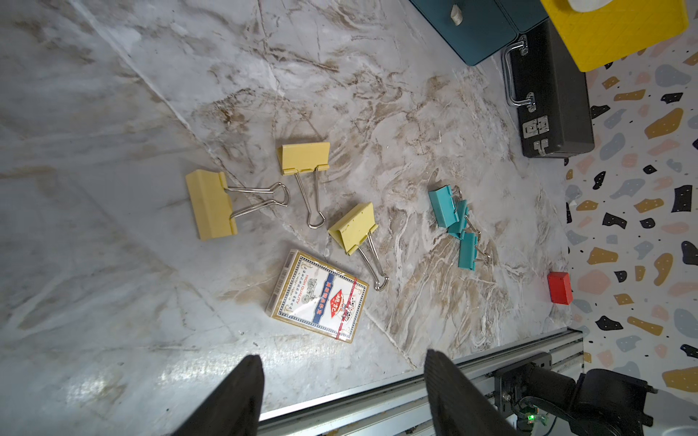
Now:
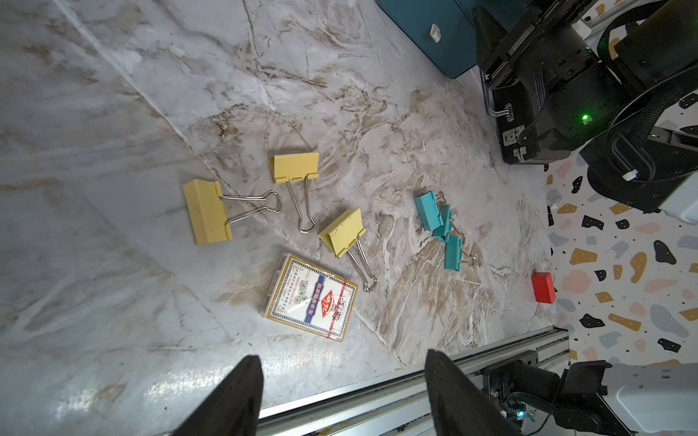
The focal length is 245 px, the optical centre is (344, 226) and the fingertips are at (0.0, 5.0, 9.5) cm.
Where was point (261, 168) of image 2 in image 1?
[269, 158]
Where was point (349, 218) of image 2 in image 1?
[361, 213]
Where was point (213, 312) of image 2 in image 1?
[218, 310]
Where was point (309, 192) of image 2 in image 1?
[318, 185]
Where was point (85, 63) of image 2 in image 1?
[80, 41]
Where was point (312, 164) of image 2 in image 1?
[322, 155]
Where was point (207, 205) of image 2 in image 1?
[211, 197]
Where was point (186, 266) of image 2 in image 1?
[189, 261]
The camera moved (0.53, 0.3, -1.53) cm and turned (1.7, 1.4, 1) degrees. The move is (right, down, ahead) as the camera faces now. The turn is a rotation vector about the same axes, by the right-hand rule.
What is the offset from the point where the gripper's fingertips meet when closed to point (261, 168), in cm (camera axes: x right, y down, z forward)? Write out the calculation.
Same point in image 1: (269, 158)
Lens distortion: small
With the camera's turn undone = (269, 158) rotated by (-1.7, -1.4, -1) degrees = (262, 167)
Parallax in x = 262 - 261 = 1 px, too small to triangulate
Estimated depth ≈ 24.5 cm
Right of the camera ≈ -8.2 cm
Down from the camera ≈ -5.5 cm
Offset = (right, down, depth) - fingertips = (-8.2, -5.5, 24.5) - (0.0, 5.0, 9.5) = (-8.2, -10.5, 15.0) cm
If I closed now, would that point be between the fingertips? no
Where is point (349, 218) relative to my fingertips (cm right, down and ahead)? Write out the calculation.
Same point in image 1: (361, 213)
Lens distortion: small
With the camera's turn undone = (361, 213) rotated by (-1.7, -1.4, -1) degrees = (355, 220)
Parallax in x = 355 - 349 = 6 px, too small to triangulate
Estimated depth ≈ 27.5 cm
Right of the camera = (x - centre x) * depth / focal length = (349 - 344) * 27.5 / 245 = 0.6 cm
Down from the camera = (y - centre y) * depth / focal length = (218 - 226) * 27.5 / 245 = -0.9 cm
Offset = (right, down, depth) - fingertips = (0.6, -0.9, 27.5) - (0.0, 5.0, 9.5) = (0.6, -5.9, 18.0) cm
If I closed now, would that point be between the fingertips? no
